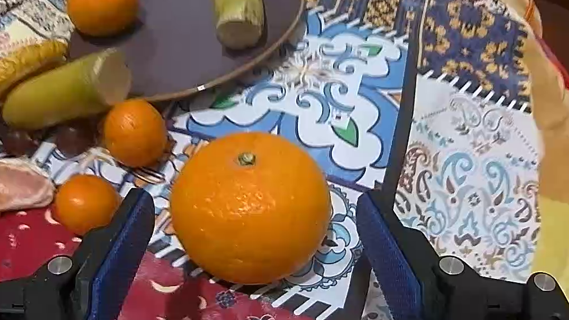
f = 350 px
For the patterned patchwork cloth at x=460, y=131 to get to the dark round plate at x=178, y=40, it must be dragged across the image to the left.
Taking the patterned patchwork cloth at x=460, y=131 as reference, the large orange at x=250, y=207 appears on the left side in the photo.
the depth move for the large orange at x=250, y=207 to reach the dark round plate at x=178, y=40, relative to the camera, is farther
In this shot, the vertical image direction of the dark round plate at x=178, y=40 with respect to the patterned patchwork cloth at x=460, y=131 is up.
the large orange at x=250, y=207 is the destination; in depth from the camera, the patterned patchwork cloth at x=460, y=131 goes closer
